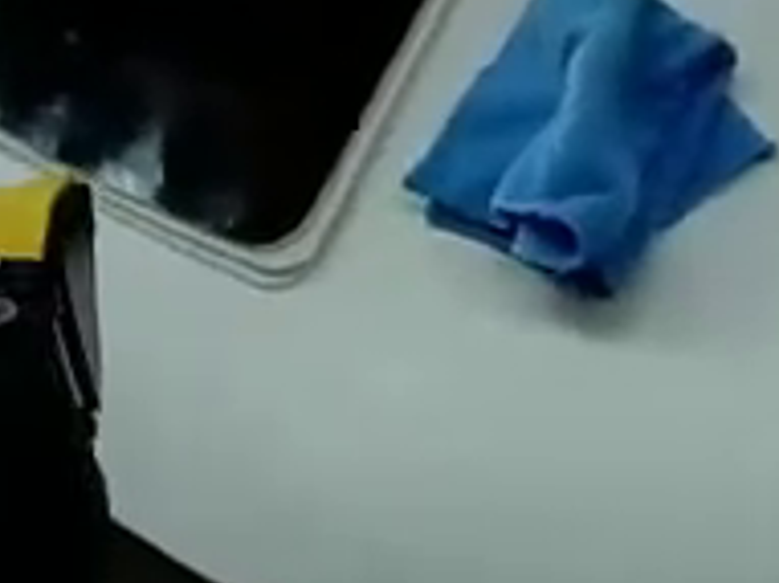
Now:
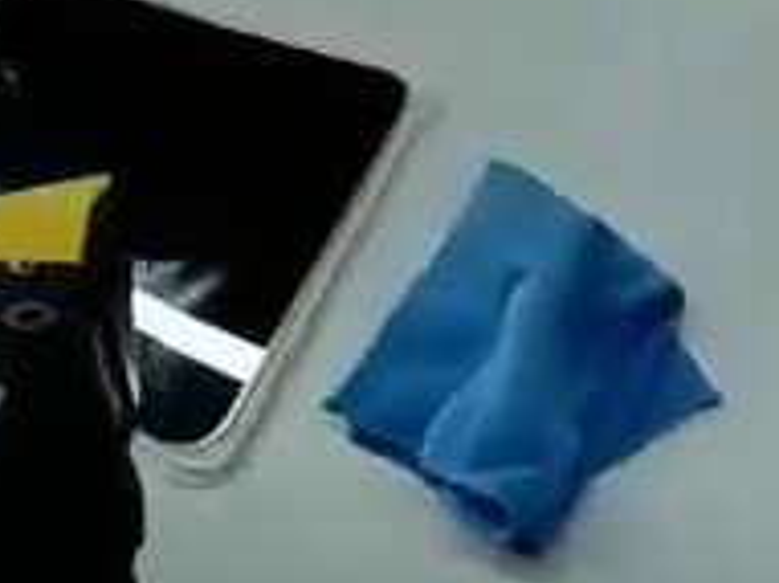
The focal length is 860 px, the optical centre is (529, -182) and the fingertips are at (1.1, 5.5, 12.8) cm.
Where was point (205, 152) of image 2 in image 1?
out of view
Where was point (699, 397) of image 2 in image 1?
[753, 150]
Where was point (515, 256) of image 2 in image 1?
[574, 22]
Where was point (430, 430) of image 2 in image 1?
[501, 183]
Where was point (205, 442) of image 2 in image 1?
[288, 240]
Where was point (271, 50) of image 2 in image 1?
out of view
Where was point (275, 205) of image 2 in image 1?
[345, 28]
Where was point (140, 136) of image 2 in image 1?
out of view
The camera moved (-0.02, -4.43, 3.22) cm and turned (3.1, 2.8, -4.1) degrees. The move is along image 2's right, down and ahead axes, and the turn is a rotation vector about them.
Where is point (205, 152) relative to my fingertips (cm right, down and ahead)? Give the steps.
Match in image 1: out of view, so can't triangulate
Estimated depth: about 27.3 cm
Right of the camera: about -11.5 cm
Down from the camera: about 11.9 cm
Offset = (right, down, depth) - fingertips = (-11.5, 11.9, 27.3) - (1.1, 5.5, 12.8) = (-12.6, 6.4, 14.5) cm
Between the fingers? no
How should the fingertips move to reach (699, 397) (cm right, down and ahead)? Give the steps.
Match in image 1: (753, 150)
Lens distortion: too large to triangulate
Estimated depth: about 19.0 cm
Right of the camera: about 4.6 cm
Down from the camera: about 15.6 cm
Offset = (right, down, depth) - fingertips = (4.6, 15.6, 19.0) - (1.1, 5.5, 12.8) = (3.5, 10.1, 6.2) cm
Between the fingers? no
